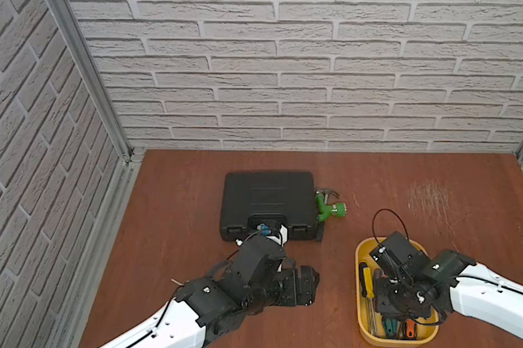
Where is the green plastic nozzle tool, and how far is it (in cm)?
(325, 211), 106.6 cm
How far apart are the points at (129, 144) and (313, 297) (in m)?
0.831
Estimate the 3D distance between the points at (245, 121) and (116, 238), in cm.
46.4
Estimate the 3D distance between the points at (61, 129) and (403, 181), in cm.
86.9
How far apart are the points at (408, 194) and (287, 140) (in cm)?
38.7
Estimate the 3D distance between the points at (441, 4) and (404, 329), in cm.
71.6
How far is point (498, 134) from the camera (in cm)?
121.9
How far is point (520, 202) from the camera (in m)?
1.126
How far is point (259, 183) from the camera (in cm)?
110.1
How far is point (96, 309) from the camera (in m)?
0.926
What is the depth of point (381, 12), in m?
0.939
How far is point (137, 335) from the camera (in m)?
0.499
